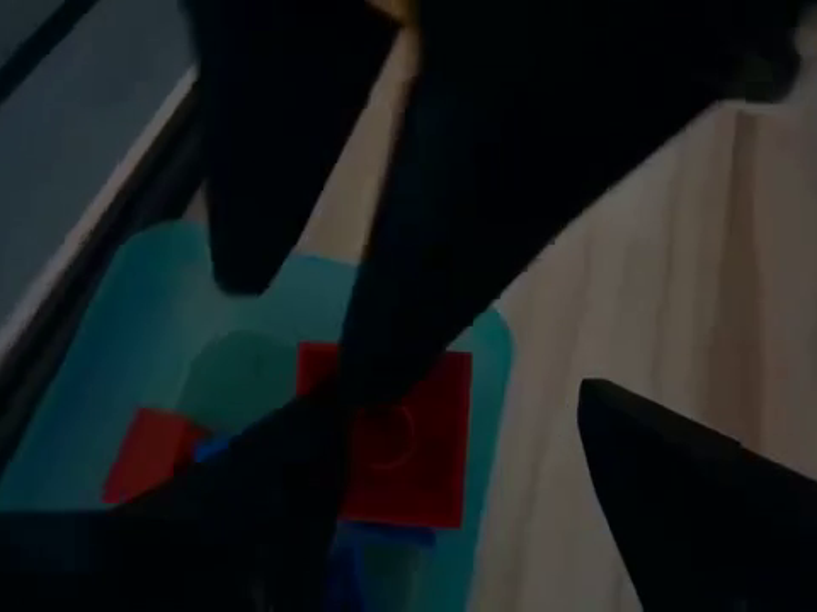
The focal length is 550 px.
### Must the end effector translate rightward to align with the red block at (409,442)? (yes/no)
No

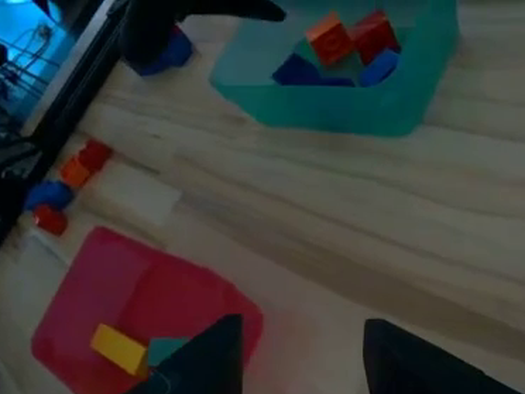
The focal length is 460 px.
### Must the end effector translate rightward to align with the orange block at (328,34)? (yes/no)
Yes

